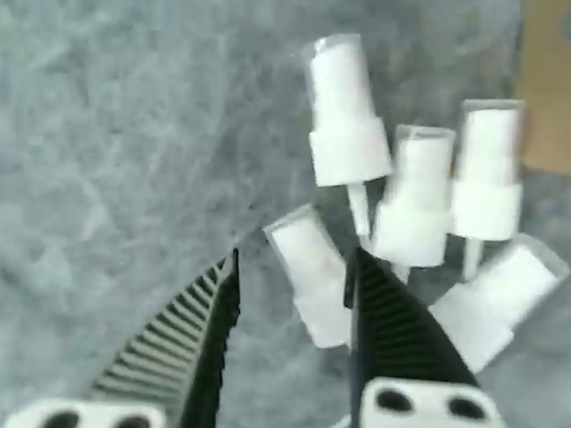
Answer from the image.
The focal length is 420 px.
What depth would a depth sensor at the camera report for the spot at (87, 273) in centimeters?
Roughly 14 centimeters.

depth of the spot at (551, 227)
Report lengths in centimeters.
Roughly 15 centimeters.

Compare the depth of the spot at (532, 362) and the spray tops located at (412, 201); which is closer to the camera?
The spray tops located at (412, 201).

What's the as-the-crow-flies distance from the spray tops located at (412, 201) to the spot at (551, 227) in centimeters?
Roughly 6 centimeters.

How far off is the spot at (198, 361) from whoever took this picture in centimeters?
Roughly 9 centimeters.

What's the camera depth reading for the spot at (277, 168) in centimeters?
Roughly 14 centimeters.

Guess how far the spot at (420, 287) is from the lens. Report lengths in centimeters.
Roughly 15 centimeters.

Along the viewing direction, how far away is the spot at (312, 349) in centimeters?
Roughly 15 centimeters.

